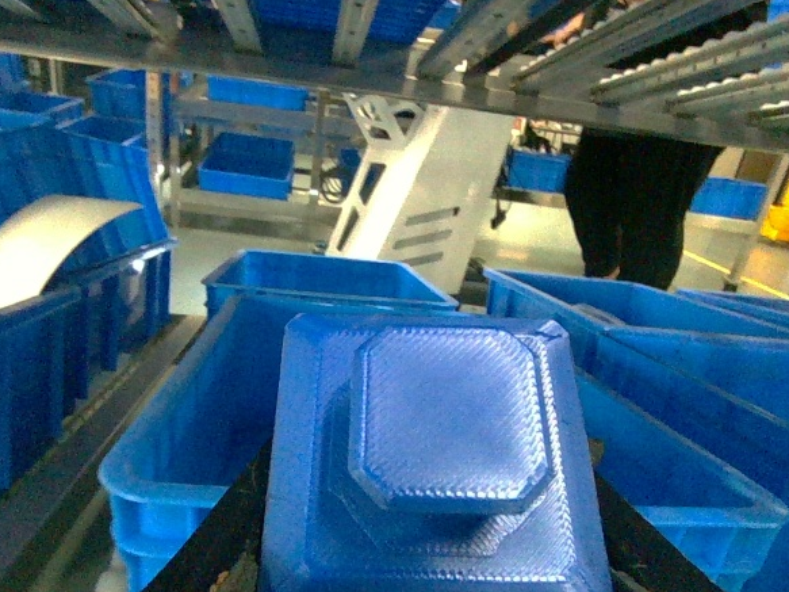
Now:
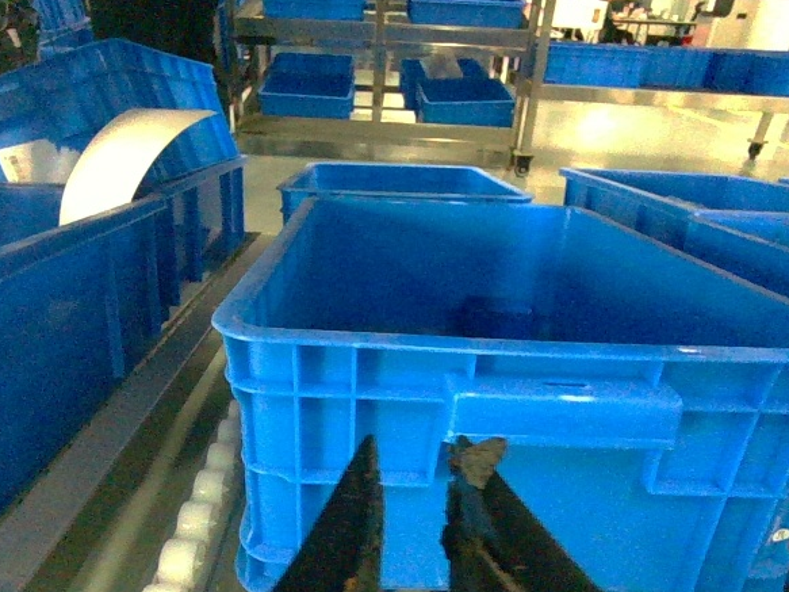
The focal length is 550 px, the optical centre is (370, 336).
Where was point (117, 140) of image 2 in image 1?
[28, 233]
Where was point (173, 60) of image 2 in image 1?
[106, 146]
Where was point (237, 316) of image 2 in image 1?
[129, 465]
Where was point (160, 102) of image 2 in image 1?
[85, 187]
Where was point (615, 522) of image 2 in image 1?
out of view
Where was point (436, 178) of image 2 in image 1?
[366, 272]
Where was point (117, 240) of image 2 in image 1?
[17, 337]
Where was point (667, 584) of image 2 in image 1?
out of view
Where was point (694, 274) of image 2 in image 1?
[605, 403]
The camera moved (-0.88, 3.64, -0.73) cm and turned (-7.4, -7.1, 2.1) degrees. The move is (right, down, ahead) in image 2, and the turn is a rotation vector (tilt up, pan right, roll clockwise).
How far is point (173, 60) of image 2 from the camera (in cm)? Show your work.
Match in image 1: (106, 146)
Lens distortion: small
With the camera's turn undone = (106, 146) rotated by (7.4, 7.1, -2.1) degrees = (166, 84)
Parallax in y = 84 − 60 = 24 px
Pixels from centre = 84 − 336 = -252 px
Depth = (focal length × move down − pixels from centre × move ahead) ÷ parallax = (550 × 3.64 − (-252) × (-0.73)) ÷ 24 = (2002 − 183.96) ÷ 24 = 1818.04 ÷ 24 = 75.8 cm
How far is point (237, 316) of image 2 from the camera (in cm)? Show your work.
Match in image 1: (129, 465)
Lens distortion: small
With the camera's turn undone = (129, 465) rotated by (7.4, 7.1, -2.1) degrees = (214, 395)
Parallax in y = 395 − 316 = 79 px
Pixels from centre = 395 − 336 = 59 px
Depth = (focal length × move down − pixels from centre × move ahead) ÷ parallax = (550 × 3.64 − 59 × (-0.73)) ÷ 79 = (2002 − (-43.07)) ÷ 79 = 2045.07 ÷ 79 = 25.9 cm
